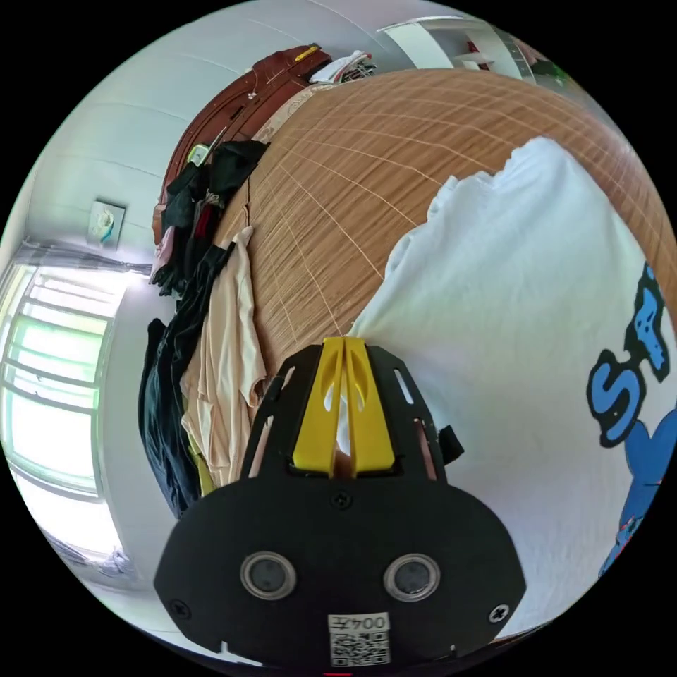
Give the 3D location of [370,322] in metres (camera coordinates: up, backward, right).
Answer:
(0.028, -0.238, 0.033)

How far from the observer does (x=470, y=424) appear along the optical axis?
0.163 meters

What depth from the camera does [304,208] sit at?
43.4 centimetres

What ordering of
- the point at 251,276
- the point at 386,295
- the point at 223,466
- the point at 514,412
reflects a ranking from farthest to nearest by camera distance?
the point at 251,276 > the point at 223,466 > the point at 386,295 > the point at 514,412

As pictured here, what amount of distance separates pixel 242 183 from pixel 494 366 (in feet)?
6.426

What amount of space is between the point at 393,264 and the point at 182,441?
76.4 centimetres

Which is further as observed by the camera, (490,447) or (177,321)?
(177,321)

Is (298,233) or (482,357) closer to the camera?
(482,357)

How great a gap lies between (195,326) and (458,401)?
0.698 meters

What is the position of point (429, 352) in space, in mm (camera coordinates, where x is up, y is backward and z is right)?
(-7, -200, 92)

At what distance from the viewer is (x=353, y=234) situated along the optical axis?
310 mm

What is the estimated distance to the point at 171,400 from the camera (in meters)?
0.524

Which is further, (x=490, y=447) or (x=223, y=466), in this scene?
(x=223, y=466)

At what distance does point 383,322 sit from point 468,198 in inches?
7.82

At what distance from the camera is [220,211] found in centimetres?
141.9

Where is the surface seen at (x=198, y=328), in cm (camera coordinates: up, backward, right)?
(5.8, -54.7, -47.0)

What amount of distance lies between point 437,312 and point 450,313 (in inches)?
0.59

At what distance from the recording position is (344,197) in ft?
1.130

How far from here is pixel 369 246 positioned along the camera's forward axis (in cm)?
28.4

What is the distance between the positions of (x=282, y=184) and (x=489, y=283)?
0.789 meters

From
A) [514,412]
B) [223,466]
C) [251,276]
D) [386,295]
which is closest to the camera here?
[514,412]

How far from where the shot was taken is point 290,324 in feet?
1.229

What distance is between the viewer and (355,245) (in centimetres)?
30.2
